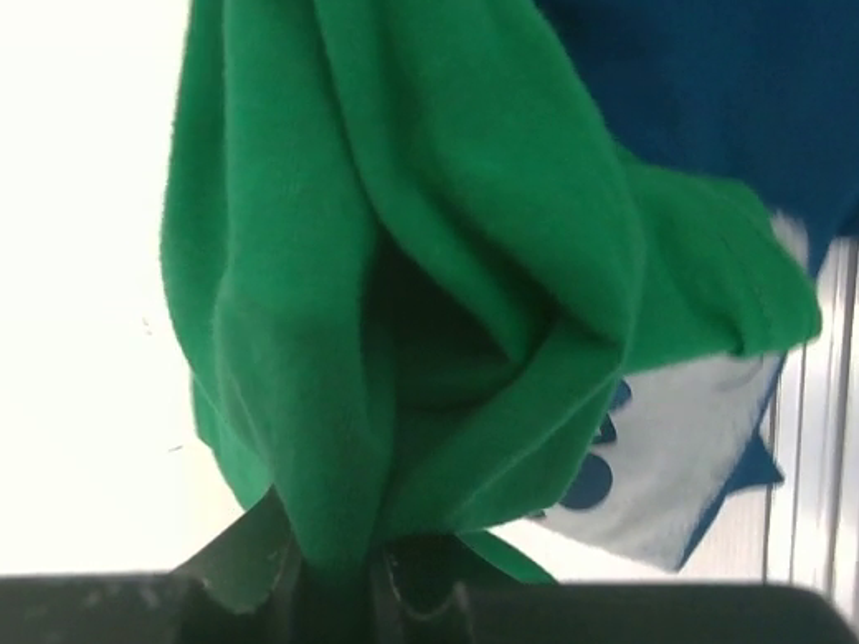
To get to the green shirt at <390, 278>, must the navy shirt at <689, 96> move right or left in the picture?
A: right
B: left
B

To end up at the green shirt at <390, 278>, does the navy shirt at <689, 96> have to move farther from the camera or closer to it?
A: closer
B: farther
A

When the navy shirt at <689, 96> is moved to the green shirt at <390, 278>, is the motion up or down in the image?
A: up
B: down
B

